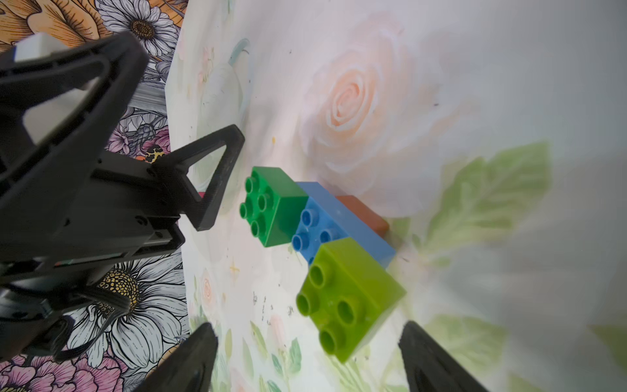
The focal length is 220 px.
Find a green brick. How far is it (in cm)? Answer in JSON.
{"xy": [273, 206], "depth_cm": 11.5}
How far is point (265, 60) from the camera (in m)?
0.213
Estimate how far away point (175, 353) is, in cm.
7.5
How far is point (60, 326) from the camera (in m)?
0.141
